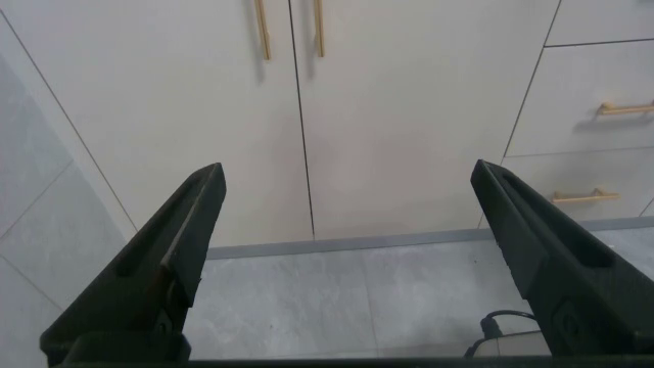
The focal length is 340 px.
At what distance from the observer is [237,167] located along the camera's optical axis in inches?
25.70

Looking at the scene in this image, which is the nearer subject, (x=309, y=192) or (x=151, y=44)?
(x=151, y=44)

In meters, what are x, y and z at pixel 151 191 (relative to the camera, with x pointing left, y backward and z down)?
(0.359, -0.670, 0.009)

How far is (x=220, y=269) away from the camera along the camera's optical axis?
0.897 m

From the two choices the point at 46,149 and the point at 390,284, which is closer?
the point at 46,149

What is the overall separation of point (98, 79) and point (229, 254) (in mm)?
535

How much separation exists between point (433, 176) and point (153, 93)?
1.851ft

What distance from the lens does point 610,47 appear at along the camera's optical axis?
1.841 feet

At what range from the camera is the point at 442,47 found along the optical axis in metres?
0.533

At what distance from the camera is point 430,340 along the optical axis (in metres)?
0.752

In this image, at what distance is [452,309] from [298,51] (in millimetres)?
682

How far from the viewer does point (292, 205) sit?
739 millimetres

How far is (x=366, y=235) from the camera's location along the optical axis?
83.8cm

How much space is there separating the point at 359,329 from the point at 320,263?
20.4 centimetres

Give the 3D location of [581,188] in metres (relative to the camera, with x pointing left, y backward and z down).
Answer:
(-0.628, -0.798, 0.003)

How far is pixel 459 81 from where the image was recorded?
57.4 centimetres

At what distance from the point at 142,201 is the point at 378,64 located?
1.789ft

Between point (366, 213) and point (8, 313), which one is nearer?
point (8, 313)

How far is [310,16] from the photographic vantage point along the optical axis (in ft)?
1.592

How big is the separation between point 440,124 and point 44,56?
2.169ft

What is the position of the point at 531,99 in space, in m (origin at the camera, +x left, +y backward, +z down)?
(-0.385, -0.612, -0.165)
